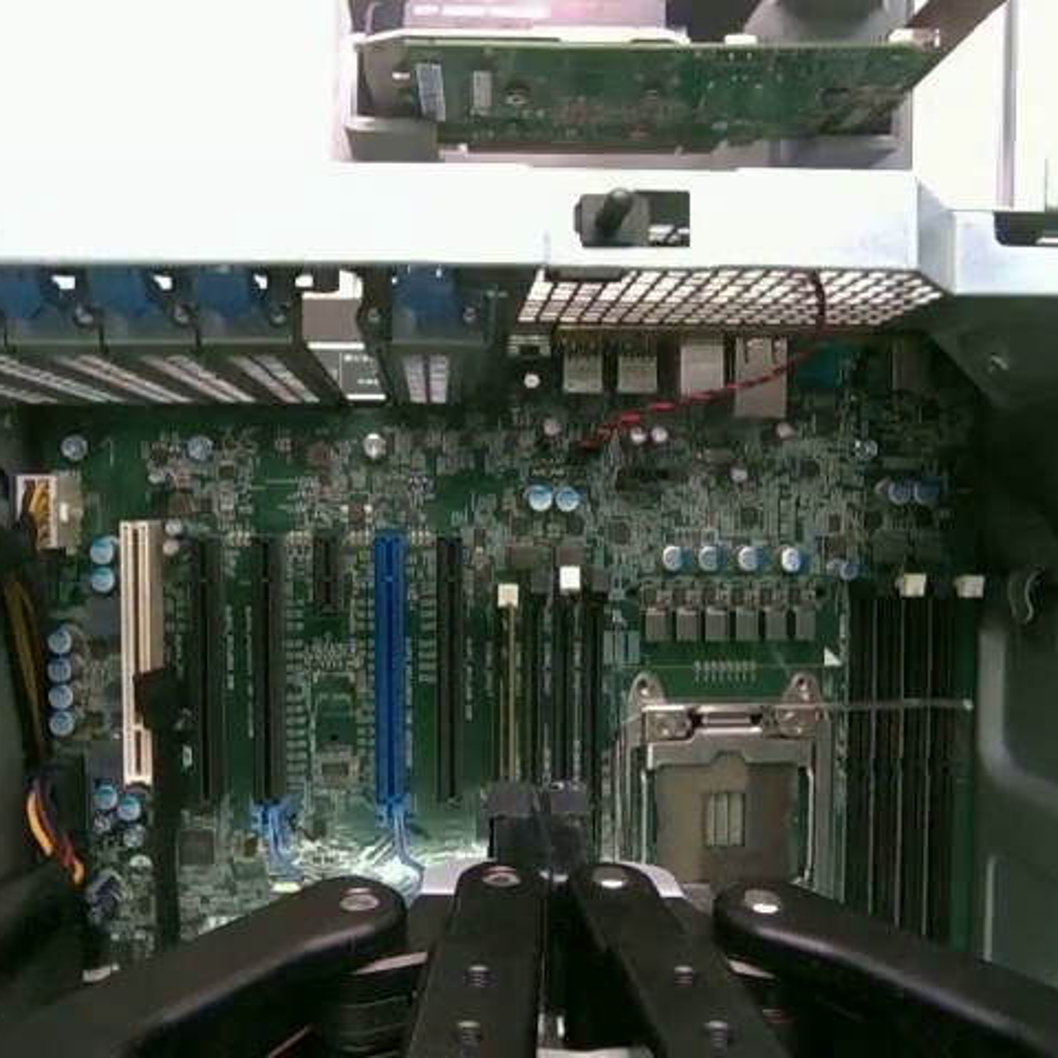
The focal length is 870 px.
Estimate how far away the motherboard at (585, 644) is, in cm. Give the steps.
Physical size ≈ 31.6 cm
Endpoints: (51, 663), (972, 631)
Size in pixels = √((972 - 51)² + (663 - 631)²) = 922 px
Depth = focal length × physical size / size in pixels = 870 × 31.6 / 922 = 29.8 cm
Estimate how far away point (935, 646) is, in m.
0.302
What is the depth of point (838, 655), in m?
0.304
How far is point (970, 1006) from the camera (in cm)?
8.0
